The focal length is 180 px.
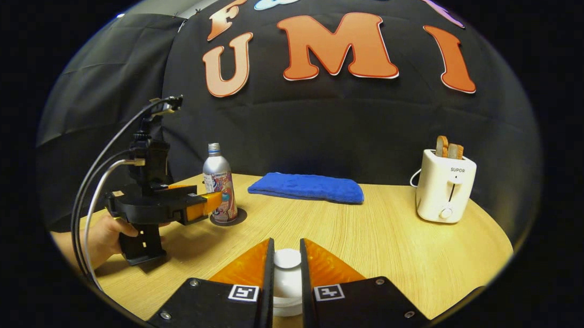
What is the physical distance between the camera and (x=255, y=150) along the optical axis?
2.269 feet

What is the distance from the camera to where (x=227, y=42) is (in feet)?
1.84

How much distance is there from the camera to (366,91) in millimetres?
445

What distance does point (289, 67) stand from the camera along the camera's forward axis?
51.7 centimetres

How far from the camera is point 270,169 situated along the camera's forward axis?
70.0 cm

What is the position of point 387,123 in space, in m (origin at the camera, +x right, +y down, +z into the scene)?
(0.296, -0.142, 0.455)

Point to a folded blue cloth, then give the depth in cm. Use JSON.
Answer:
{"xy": [307, 187], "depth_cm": 53.6}

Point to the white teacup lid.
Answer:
[287,282]

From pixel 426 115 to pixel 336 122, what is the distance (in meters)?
0.30

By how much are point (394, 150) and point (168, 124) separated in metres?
1.11

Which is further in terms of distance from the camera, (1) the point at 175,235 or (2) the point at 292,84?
(2) the point at 292,84

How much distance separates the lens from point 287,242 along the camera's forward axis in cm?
29.7

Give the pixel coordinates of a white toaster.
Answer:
(444, 186)

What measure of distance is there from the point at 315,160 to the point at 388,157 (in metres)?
0.26

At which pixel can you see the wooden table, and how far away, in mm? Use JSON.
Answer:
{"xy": [396, 247], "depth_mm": 239}

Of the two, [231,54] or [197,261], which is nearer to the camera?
[197,261]

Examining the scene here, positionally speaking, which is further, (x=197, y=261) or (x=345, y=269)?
(x=197, y=261)

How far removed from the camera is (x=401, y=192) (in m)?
0.47

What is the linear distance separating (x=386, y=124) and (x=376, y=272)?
452 millimetres

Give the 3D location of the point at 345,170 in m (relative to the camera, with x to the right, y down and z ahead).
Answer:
(0.187, 0.025, 0.581)

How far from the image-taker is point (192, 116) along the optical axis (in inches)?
30.53
